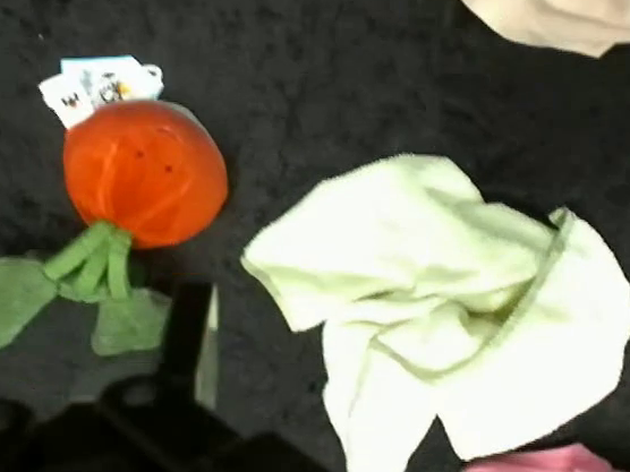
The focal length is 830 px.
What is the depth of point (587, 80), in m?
0.44
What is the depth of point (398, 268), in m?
0.45
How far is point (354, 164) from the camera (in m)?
0.46
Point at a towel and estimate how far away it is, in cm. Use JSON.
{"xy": [469, 300], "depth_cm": 44.7}
